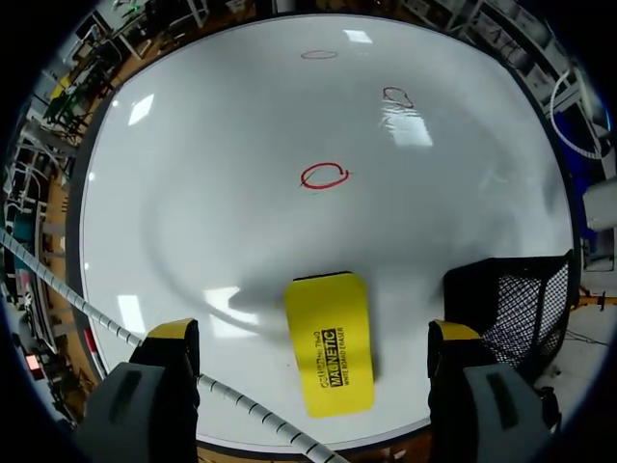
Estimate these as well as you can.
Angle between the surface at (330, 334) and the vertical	89 deg
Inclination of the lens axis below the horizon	83 deg
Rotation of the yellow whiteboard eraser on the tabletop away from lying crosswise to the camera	82 deg
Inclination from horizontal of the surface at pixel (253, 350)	0 deg
